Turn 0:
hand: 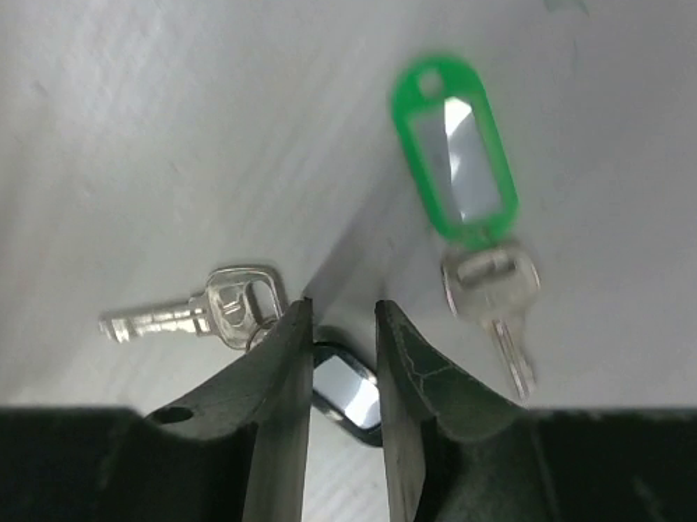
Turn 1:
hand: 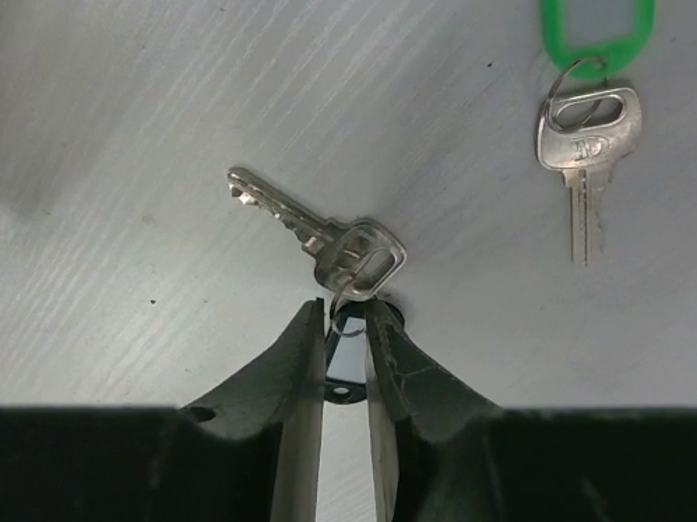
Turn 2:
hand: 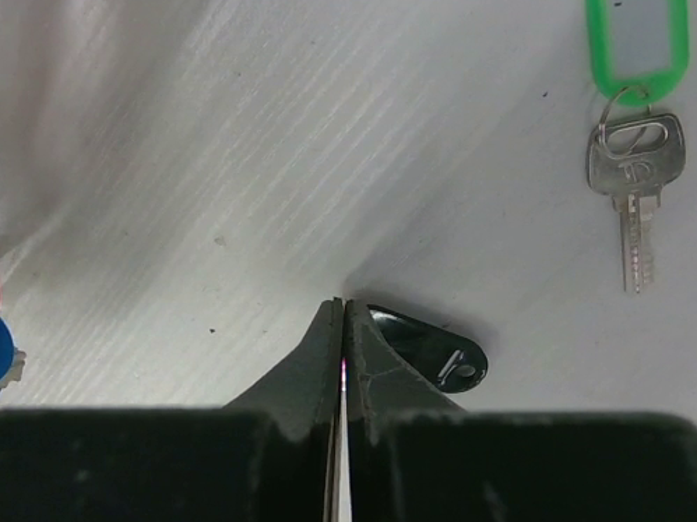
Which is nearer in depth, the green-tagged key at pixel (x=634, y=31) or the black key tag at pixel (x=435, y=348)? the green-tagged key
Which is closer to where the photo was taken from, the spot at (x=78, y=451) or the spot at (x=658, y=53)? the spot at (x=78, y=451)
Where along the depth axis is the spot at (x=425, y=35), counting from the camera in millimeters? 130 millimeters
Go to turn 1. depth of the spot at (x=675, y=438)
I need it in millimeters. 33 millimeters
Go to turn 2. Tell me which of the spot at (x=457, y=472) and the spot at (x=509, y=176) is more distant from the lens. the spot at (x=509, y=176)
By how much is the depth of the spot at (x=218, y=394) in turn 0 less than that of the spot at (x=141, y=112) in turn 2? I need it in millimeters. 53 millimeters
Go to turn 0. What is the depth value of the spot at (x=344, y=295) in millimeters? 149 millimeters
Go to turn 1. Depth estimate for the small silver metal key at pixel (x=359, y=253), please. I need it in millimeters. 151 millimeters
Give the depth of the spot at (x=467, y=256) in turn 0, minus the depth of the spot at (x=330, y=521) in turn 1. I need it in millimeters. -95 millimeters
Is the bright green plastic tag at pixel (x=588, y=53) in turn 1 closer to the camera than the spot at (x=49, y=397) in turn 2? yes
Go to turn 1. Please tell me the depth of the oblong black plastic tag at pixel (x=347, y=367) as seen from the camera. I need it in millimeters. 179 millimeters
